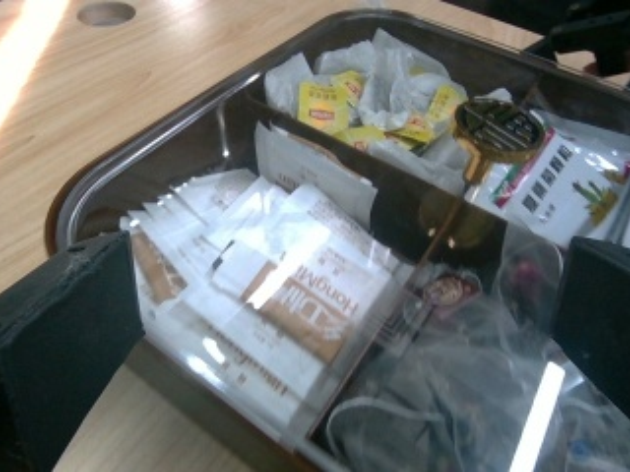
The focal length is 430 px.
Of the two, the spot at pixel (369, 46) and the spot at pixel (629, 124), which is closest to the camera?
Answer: The spot at pixel (629, 124)
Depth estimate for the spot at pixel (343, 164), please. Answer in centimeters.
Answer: 20.2 centimeters
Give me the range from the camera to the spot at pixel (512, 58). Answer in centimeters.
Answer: 25.1 centimeters
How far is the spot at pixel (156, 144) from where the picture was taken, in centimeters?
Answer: 18.8 centimeters
